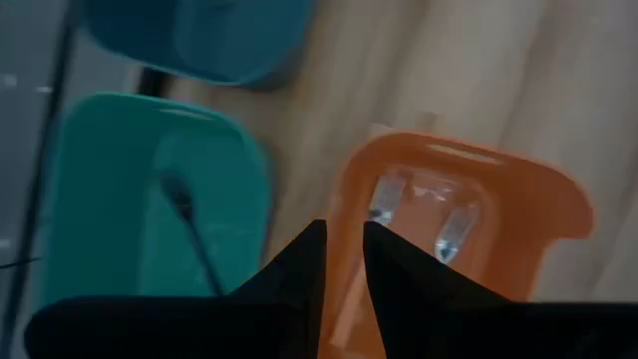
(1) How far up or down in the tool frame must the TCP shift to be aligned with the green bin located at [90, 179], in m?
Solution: Down 0.047 metres
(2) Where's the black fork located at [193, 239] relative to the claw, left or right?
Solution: Left
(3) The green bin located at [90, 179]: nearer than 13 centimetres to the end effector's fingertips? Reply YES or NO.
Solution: NO
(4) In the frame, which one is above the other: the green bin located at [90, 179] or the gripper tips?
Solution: The green bin located at [90, 179]
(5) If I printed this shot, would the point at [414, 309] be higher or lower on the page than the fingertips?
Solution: Lower
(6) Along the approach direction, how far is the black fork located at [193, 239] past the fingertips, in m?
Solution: About 0.244 metres
